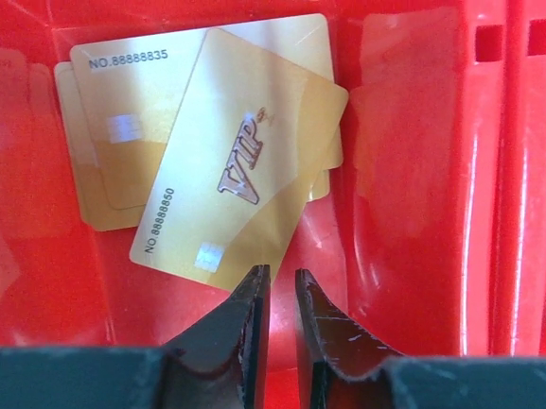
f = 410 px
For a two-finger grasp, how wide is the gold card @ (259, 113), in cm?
5.2 centimeters
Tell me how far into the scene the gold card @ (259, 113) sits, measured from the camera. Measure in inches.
5.5 inches
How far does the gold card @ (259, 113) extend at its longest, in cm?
8.3 centimeters
